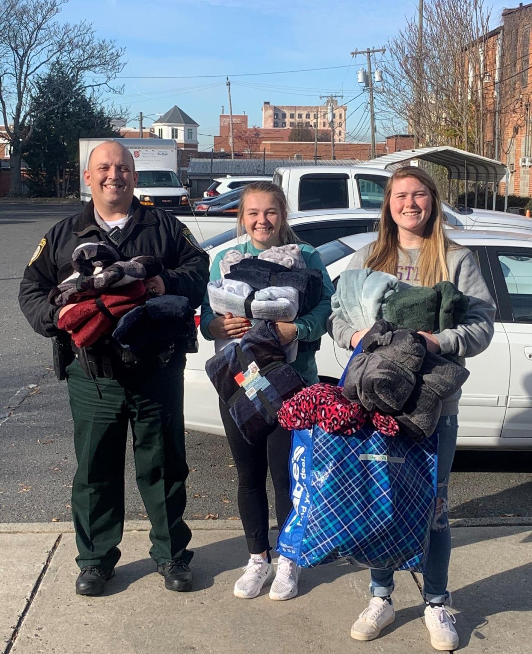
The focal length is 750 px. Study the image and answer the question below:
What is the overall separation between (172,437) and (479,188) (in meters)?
21.4

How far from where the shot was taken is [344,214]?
6.63 meters

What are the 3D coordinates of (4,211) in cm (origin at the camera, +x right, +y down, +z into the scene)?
(-1290, -571, 3709)

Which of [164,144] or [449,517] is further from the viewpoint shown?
[164,144]

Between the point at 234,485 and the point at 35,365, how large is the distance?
150 inches

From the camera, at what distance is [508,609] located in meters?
3.34

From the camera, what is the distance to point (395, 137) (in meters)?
36.1

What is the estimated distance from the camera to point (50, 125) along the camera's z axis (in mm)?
51844

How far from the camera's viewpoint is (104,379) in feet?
10.8

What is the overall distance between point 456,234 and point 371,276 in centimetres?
227

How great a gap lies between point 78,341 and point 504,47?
23.2m

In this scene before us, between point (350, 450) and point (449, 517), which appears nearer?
point (350, 450)

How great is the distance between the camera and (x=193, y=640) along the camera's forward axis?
3092 millimetres

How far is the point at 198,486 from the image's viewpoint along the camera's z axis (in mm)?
4902

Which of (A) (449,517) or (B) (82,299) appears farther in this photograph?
(A) (449,517)

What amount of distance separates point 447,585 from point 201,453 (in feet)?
8.09

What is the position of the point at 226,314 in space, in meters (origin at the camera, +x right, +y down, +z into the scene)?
(-0.17, -0.05, 3.18)

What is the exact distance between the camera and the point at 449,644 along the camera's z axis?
3.01 meters

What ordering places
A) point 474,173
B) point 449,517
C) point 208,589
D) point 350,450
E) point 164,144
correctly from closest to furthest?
point 350,450, point 208,589, point 449,517, point 474,173, point 164,144

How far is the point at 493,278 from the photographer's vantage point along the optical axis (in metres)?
4.82

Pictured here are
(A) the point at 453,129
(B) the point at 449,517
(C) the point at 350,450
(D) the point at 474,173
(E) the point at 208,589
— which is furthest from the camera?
(A) the point at 453,129

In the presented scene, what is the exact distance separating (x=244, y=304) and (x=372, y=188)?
7175 mm

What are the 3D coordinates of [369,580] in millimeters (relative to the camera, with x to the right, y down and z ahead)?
(493, 1210, 3586)
